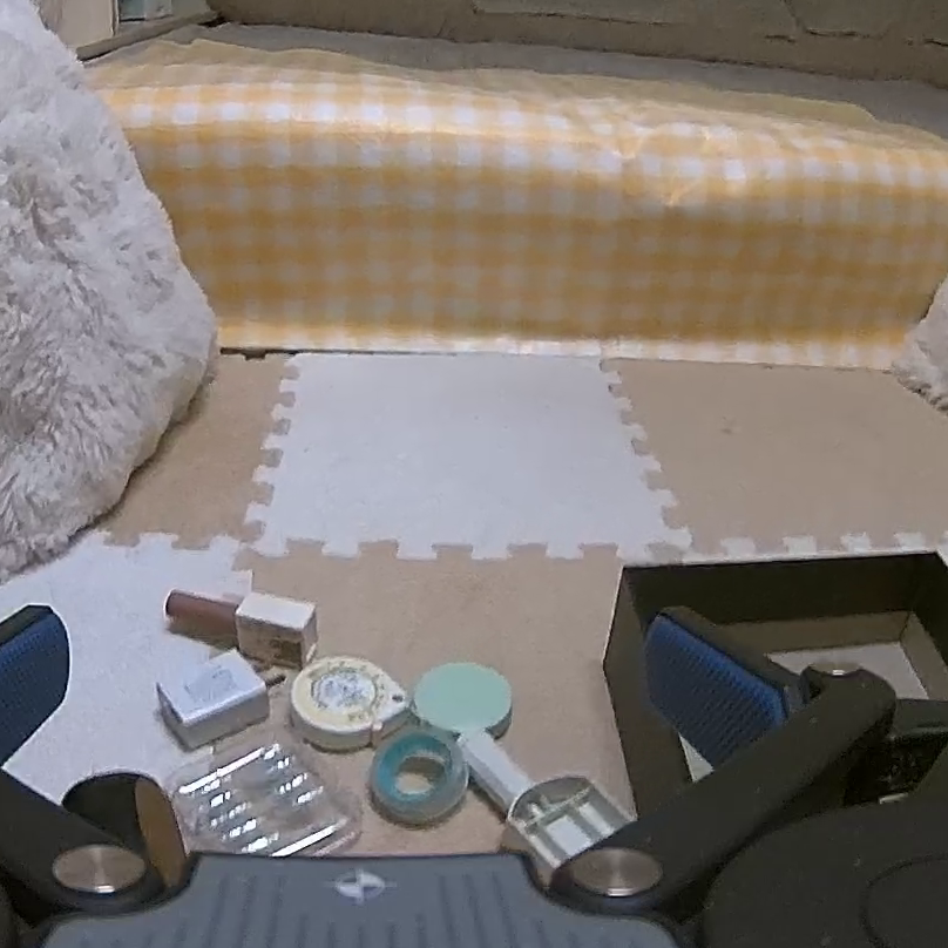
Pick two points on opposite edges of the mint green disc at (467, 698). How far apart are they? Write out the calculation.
Actual span ≈ 4.9 cm
Opposite edges: (413, 698), (512, 698)
Span in the image = 512 - 413 = 99 px
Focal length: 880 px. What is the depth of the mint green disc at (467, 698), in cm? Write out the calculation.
Depth = focal length * actual span / span in the image = 880 * 4.9 / 99 = 43.6 cm
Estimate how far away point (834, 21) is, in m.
1.612
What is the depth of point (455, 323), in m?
0.798
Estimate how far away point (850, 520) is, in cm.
55.6
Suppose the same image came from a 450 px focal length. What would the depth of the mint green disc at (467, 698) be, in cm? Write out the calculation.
Depth = focal length * actual span / span in the image = 450 * 4.9 / 99 = 22.3 cm
